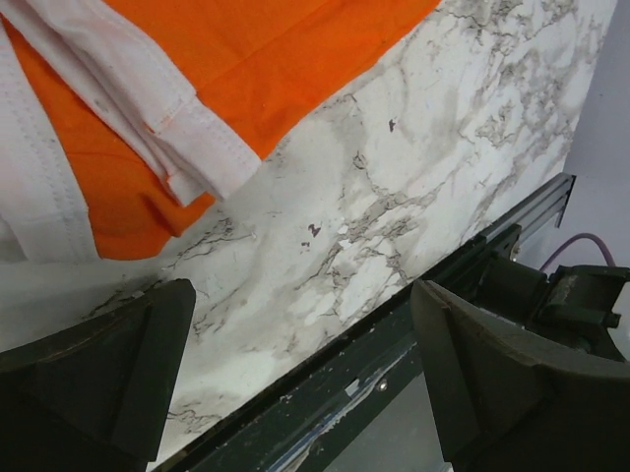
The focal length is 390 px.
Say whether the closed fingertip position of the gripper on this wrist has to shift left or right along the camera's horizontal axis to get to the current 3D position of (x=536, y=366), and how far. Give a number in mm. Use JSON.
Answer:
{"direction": "right", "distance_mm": 45}

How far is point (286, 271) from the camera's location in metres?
0.21

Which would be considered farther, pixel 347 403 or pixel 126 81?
pixel 347 403

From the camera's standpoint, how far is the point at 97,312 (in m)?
0.14

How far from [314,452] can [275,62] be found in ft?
0.93

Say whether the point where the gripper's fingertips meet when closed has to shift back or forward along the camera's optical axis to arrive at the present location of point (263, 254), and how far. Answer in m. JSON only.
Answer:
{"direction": "forward", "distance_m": 0.041}

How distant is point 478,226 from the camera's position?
1.313 ft

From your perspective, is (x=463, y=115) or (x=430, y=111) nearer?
(x=430, y=111)

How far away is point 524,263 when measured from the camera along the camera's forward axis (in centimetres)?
59.6

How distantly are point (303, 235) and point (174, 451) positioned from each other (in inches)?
5.09

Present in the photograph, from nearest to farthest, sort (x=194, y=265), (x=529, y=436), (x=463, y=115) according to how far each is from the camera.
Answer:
(x=529, y=436) → (x=194, y=265) → (x=463, y=115)

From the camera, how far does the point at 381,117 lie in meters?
0.22

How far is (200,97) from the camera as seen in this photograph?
0.378 ft

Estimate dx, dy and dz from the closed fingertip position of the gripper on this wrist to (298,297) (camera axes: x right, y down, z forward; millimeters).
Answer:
(-5, 14, 74)

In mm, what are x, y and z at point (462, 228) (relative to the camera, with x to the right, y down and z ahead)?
(137, -12, 368)

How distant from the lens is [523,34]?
313 millimetres

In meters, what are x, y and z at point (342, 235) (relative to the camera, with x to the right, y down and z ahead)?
(0.014, -0.003, 0.232)

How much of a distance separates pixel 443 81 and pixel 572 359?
22.2 cm

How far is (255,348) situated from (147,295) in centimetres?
10.2

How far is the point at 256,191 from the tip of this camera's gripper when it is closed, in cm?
5.2

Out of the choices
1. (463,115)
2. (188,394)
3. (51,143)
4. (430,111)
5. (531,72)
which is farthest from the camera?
(531,72)

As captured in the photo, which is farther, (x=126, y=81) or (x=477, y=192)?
(x=477, y=192)

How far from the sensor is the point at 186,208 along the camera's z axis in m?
0.12

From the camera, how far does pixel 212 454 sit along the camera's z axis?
221mm

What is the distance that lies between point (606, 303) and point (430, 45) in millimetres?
269

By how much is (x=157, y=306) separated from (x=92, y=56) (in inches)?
2.72

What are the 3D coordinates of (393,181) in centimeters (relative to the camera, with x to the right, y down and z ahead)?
(4.9, -3.9, 25.2)
